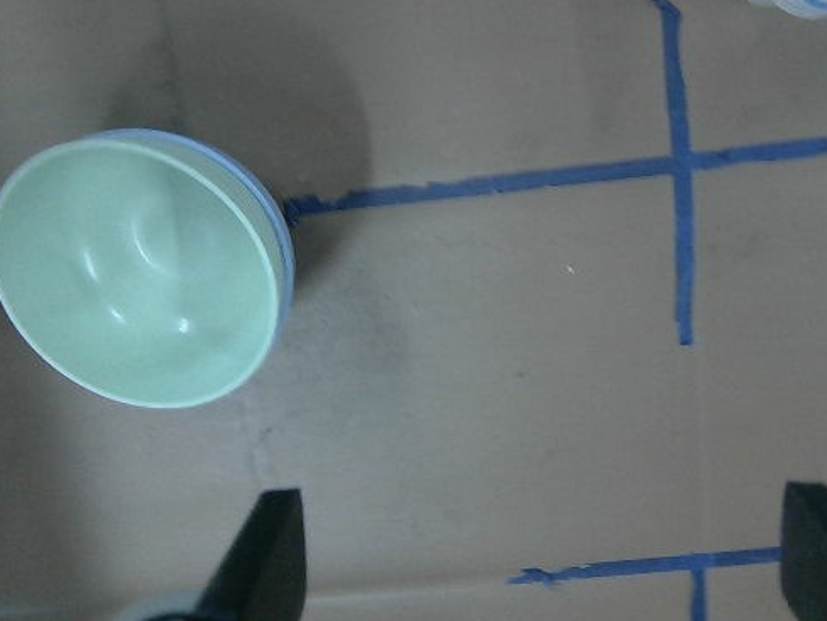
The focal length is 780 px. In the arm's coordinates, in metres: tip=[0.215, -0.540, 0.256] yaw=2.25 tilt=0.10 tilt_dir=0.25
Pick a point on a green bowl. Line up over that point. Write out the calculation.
Green bowl: at (141, 251)
Going straight down, the gripper lands at: (524, 243)
Error right in the image ≈ -0.204 m
Error up in the image ≈ -0.001 m
Image right, in the arm's axes = (cos(yaw), sin(yaw)) = (cos(2.25), sin(2.25)) = (-0.628, 0.778)
Image up, in the arm's axes = (-sin(yaw), cos(yaw)) = (-0.778, -0.628)
Move = error right × image right + error up × image up = -0.204 × (-0.628, 0.778) + (-0.001) × (-0.778, -0.628) = (0.129, -0.158) m
Target = tip + move = (0.215, -0.540) + (0.129, -0.158) = (0.344, -0.698) m
Length of the move = √(0.129² + (-0.158)²) = 0.204 m
Lined up to begin with (within 0.02 m)? 0.204 ≥ 0.02, so no
